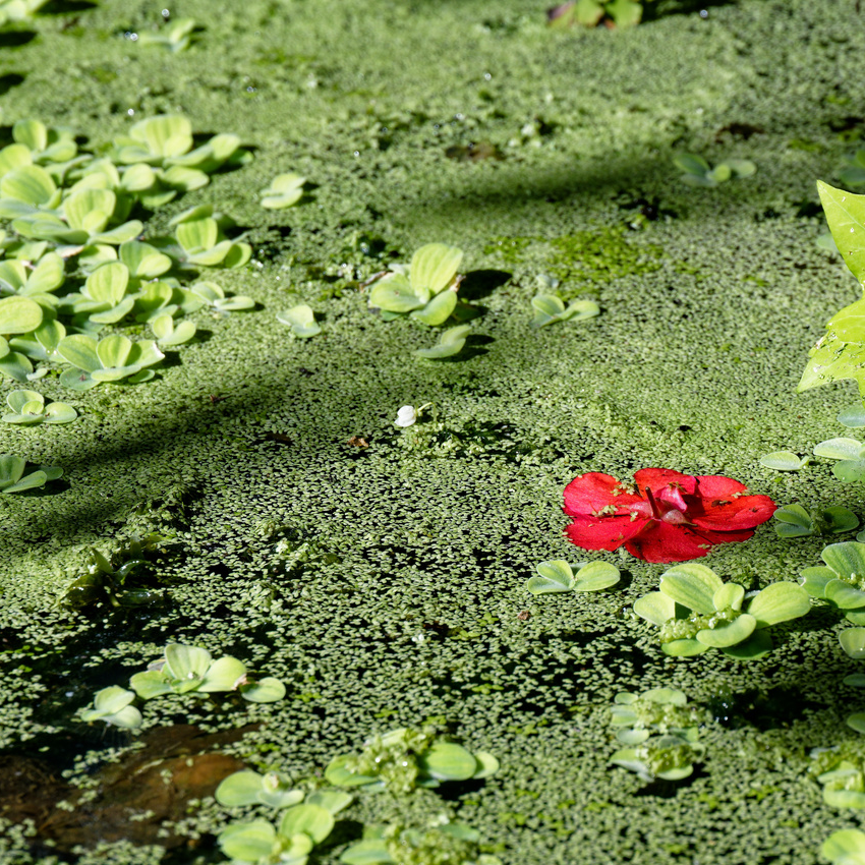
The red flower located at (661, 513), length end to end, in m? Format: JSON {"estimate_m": 0.09}
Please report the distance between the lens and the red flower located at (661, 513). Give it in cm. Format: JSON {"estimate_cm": 95}
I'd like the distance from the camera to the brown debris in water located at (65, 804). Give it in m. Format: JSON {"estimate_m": 0.84}
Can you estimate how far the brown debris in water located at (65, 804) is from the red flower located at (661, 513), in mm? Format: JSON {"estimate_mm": 269}
